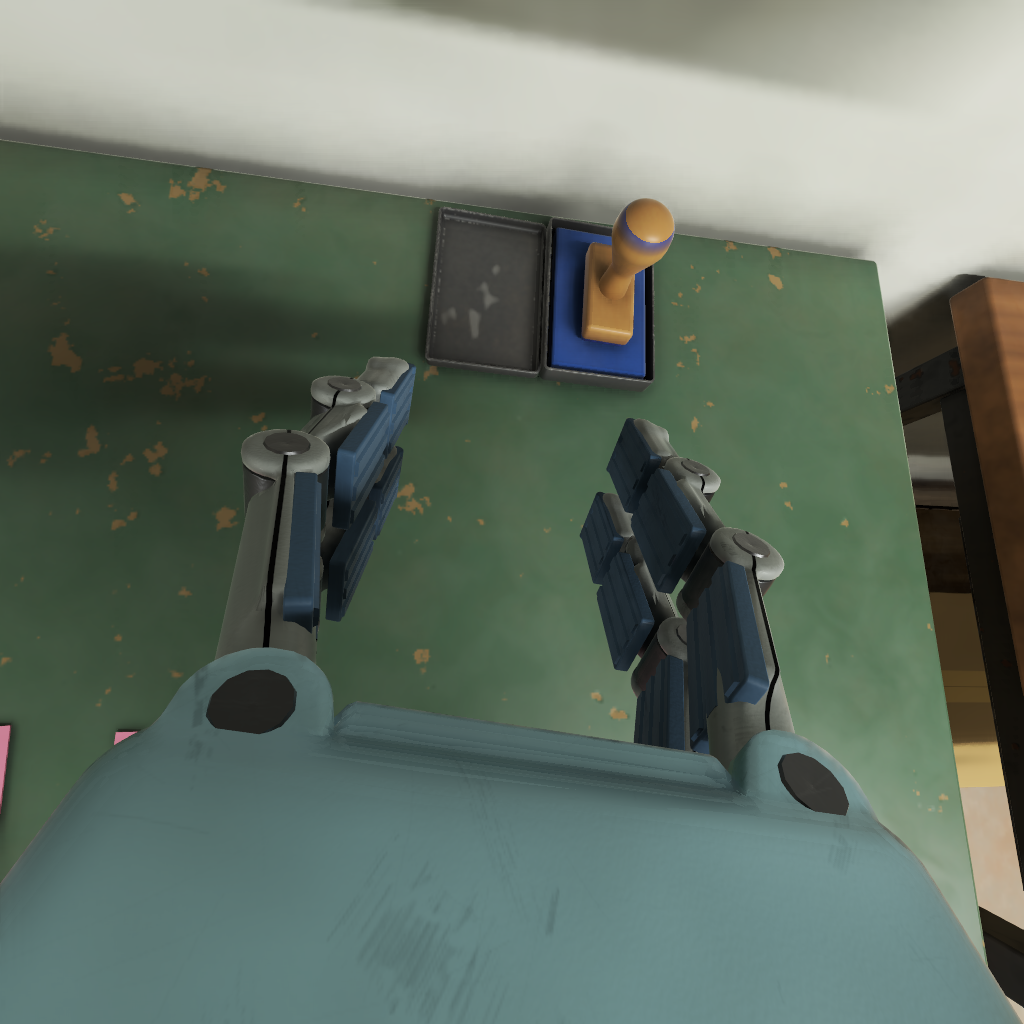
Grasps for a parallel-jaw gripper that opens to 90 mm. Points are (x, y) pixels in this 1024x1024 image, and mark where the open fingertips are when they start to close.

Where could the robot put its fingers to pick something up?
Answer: [[582, 212], [669, 306]]

